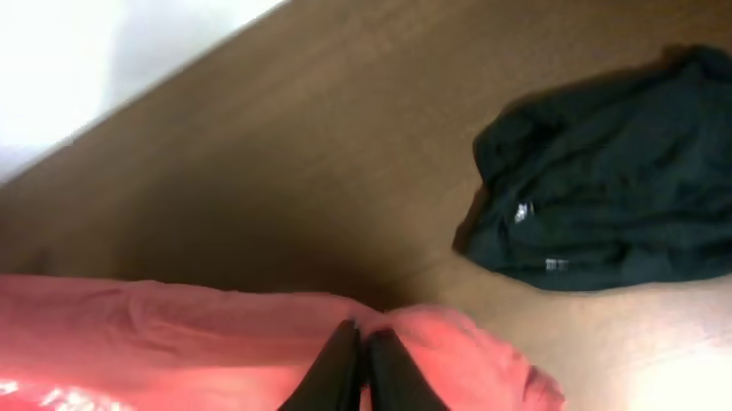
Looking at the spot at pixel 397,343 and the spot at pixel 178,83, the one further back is the spot at pixel 178,83.
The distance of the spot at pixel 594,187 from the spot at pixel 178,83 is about 55.8 cm.
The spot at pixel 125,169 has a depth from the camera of 55.5 cm.
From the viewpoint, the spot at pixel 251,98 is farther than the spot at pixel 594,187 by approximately 14.8 cm.
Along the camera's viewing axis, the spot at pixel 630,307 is 35.6 cm out.
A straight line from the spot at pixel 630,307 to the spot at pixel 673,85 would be 21.3 cm long.
